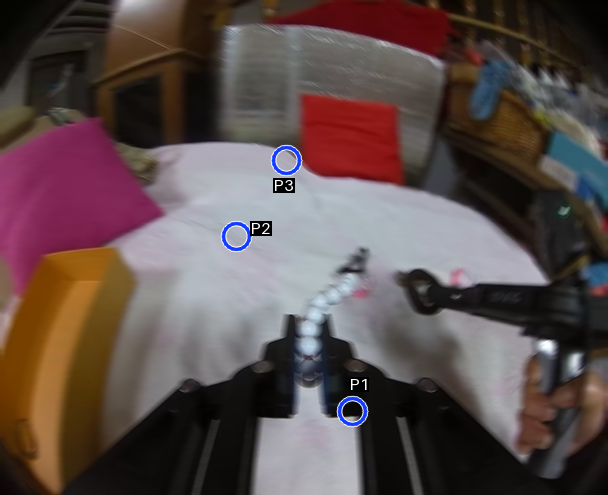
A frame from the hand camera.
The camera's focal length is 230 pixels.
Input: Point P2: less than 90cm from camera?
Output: yes
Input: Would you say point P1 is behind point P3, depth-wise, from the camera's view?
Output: no
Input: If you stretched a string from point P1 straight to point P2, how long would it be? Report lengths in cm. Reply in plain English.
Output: roughly 35.1cm
